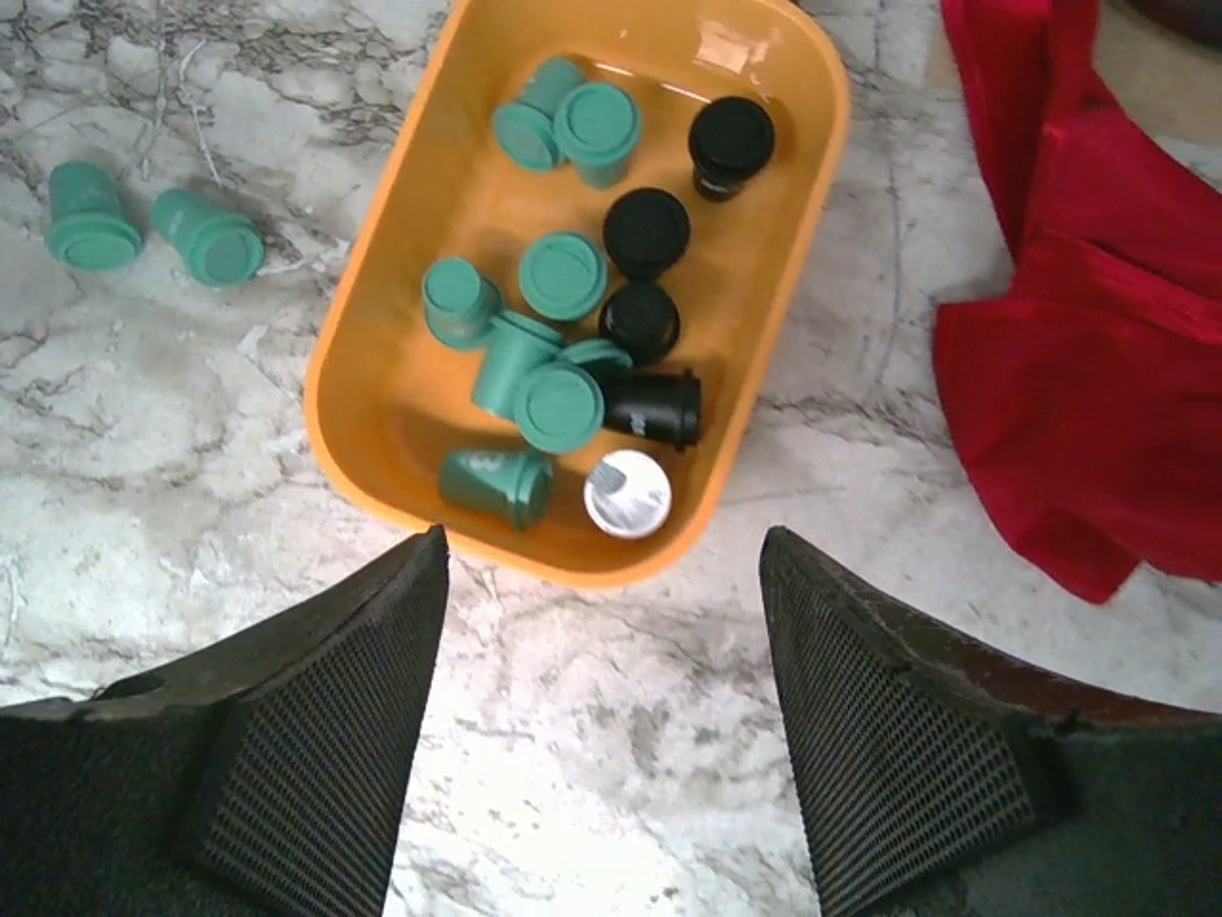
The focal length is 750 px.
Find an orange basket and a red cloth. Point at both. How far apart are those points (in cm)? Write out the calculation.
Orange basket: pixel (388, 392), depth ~ 34.0 cm
Red cloth: pixel (1079, 381), depth ~ 31.4 cm
Difference in the image plane ~ 29.9 cm
Depth difference = 34.0 - 31.4 = 2.6 cm
Total distance = sqrt(difference in the image plane**2 + depth difference**2) = sqrt(29.9**2 + 2.6**2) = 30.0 cm
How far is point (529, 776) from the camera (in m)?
0.34
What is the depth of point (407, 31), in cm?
36.4
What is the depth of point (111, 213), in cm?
33.7
